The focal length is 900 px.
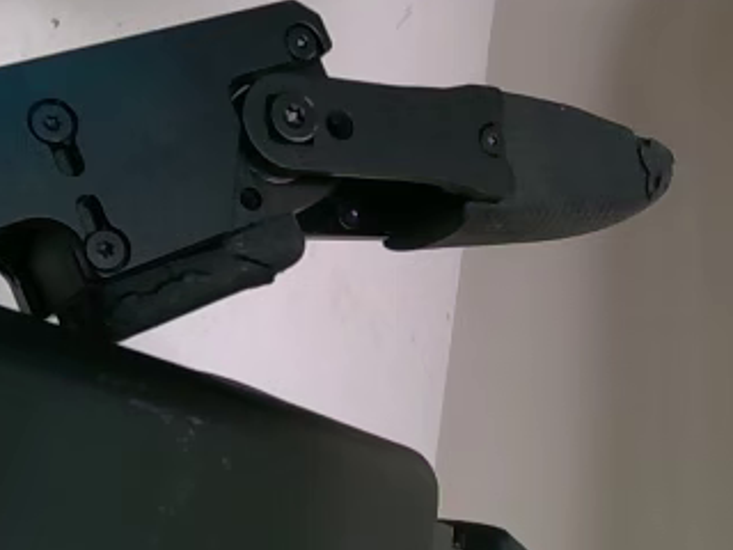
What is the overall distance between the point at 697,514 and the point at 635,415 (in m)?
0.102

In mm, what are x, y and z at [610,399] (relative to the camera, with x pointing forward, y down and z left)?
(867, 118, -232)

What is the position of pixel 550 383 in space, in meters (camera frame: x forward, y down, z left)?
(0.885, 0.105, -0.179)

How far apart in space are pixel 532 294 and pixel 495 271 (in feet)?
0.153

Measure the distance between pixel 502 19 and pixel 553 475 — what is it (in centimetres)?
58.7

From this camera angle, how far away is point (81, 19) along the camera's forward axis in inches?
12.32

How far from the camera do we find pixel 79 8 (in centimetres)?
31.1

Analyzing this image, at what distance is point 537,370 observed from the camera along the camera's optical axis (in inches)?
35.17

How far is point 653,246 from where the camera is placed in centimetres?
93.5

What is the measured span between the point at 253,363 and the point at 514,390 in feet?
1.615

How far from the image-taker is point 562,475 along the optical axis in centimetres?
84.1

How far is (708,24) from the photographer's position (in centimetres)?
105.8

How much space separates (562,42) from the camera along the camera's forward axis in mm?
1100

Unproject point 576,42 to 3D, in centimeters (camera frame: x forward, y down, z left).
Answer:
(109.5, -28.6, -25.7)

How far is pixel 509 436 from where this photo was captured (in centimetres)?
86.8

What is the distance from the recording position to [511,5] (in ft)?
3.735
